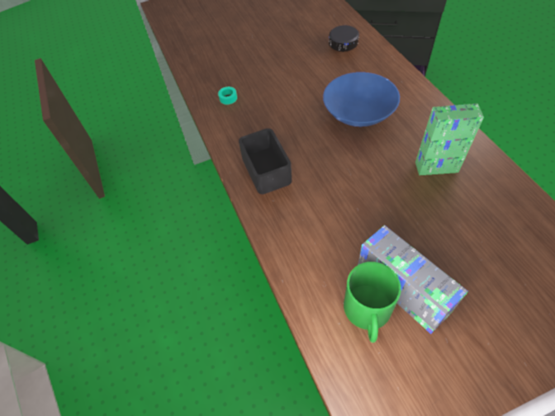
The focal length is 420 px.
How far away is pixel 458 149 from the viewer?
88.0 cm

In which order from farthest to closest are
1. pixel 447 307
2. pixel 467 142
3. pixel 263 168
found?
1. pixel 263 168
2. pixel 467 142
3. pixel 447 307

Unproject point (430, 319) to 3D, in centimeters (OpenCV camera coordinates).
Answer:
(25.9, 19.0, 71.7)

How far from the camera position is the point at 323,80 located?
3.774 feet

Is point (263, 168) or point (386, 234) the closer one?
point (386, 234)

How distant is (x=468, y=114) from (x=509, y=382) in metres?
0.48

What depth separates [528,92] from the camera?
2.31 m

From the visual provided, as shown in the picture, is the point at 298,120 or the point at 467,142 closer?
the point at 467,142

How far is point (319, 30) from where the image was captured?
1.28 m

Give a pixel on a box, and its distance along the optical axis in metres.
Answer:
(448, 138), 0.850 metres

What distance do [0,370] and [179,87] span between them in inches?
43.78

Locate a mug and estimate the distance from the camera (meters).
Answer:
[372,294], 0.792 meters

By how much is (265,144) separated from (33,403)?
1.38 m

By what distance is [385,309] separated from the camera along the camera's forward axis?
26.81 inches

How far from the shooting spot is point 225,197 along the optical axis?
2.04 m

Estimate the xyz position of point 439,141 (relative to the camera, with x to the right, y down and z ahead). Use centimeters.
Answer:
(32.7, -13.4, 85.7)

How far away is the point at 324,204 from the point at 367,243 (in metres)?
0.19

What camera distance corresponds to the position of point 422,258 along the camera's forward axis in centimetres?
72.6

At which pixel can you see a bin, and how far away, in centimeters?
(265,161), 99.6 centimeters

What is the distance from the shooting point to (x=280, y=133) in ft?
3.44
